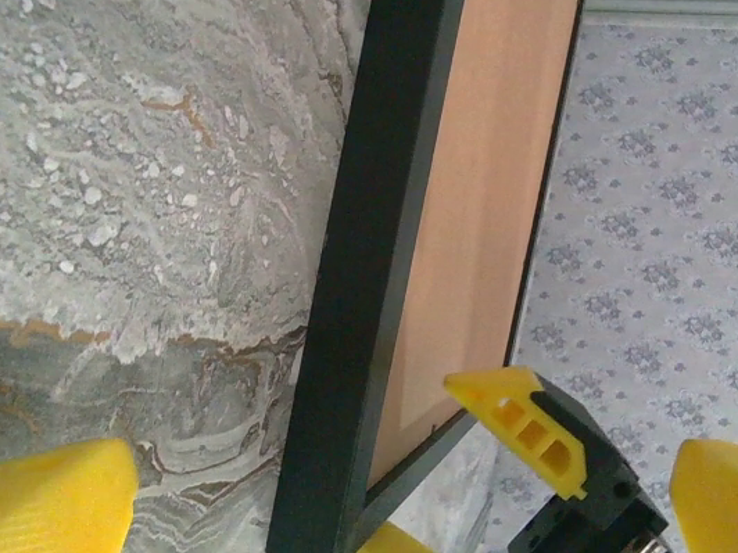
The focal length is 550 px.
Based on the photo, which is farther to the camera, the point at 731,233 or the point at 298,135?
the point at 731,233

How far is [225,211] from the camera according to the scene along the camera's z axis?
134 millimetres

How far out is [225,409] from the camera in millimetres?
151

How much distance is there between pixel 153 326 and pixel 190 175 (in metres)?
0.034

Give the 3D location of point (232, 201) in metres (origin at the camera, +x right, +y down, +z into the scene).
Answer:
(-0.033, -0.018, 0.135)

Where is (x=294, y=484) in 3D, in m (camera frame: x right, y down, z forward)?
(-0.025, 0.070, 0.186)

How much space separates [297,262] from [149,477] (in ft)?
0.234

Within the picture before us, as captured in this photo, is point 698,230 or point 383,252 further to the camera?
point 698,230

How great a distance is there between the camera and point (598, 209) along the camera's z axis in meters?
0.746

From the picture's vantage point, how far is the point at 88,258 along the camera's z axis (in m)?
0.102

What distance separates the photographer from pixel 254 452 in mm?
170

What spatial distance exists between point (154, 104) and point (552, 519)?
22.4 centimetres

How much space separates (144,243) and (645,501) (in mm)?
202

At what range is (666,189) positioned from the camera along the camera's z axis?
28.01 inches

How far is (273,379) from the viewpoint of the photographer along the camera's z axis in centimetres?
17.1

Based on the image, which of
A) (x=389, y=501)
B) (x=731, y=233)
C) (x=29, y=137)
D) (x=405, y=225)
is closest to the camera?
(x=29, y=137)

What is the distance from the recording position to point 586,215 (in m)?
0.752

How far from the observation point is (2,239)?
0.087 meters

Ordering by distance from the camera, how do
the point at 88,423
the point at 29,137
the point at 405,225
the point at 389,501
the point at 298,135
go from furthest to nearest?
the point at 389,501 → the point at 405,225 → the point at 298,135 → the point at 88,423 → the point at 29,137

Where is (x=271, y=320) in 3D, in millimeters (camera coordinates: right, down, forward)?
(-29, 13, 162)

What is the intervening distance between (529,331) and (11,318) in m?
0.756

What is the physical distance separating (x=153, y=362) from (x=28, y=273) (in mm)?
37

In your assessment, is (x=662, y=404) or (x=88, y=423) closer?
(x=88, y=423)
